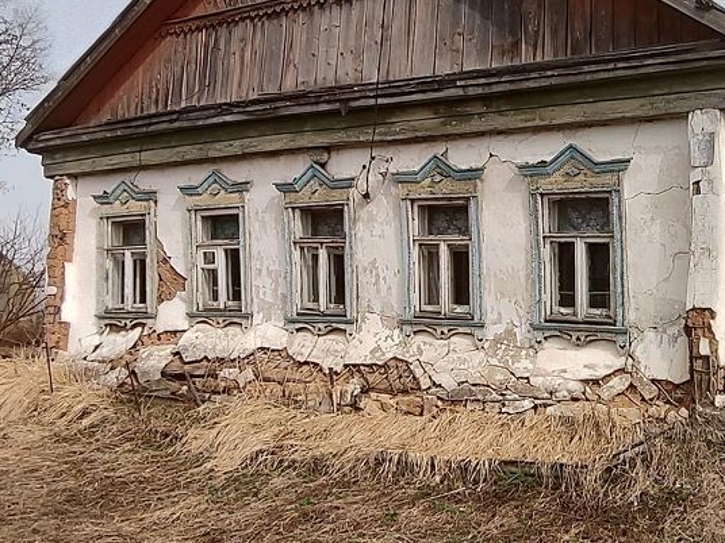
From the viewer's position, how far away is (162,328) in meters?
11.2

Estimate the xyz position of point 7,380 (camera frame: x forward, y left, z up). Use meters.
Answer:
(12.26, 4.41, -1.36)

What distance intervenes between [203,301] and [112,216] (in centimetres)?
205

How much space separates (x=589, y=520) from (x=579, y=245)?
252 centimetres

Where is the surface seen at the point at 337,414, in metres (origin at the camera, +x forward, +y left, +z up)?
(8.92, 0.20, -1.41)

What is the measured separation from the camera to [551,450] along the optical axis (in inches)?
269

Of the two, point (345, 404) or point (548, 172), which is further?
point (345, 404)

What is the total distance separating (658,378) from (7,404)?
8.12 metres

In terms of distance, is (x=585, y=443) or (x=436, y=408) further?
(x=436, y=408)

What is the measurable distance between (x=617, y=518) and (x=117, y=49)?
8823 mm

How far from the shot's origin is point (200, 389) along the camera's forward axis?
34.9 feet

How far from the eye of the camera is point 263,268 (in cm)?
1010

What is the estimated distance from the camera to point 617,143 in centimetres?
725

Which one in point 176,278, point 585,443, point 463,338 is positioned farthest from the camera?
point 176,278

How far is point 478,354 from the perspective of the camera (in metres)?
8.05

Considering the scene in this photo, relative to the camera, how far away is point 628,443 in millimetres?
6539

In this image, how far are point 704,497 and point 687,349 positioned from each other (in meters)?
1.39

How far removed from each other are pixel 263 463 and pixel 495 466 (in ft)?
7.65

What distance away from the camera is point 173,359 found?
11.0 m

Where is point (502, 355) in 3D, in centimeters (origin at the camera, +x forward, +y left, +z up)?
(787, -130, -77)

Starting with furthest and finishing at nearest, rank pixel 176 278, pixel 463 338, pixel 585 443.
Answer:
pixel 176 278 → pixel 463 338 → pixel 585 443

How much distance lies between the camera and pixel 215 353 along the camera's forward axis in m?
10.5

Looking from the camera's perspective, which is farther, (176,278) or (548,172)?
(176,278)
